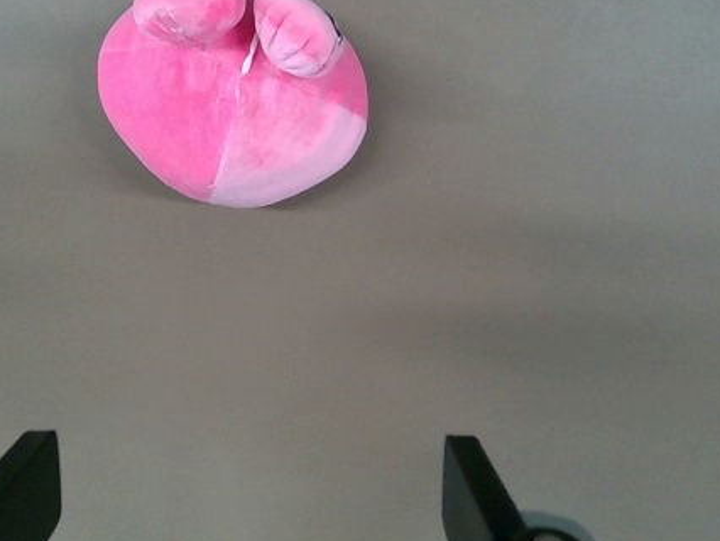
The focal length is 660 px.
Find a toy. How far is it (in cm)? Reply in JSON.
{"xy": [235, 88], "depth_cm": 37.9}
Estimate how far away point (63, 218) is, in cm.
54.5
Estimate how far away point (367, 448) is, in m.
0.591
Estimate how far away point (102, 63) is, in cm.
41.5
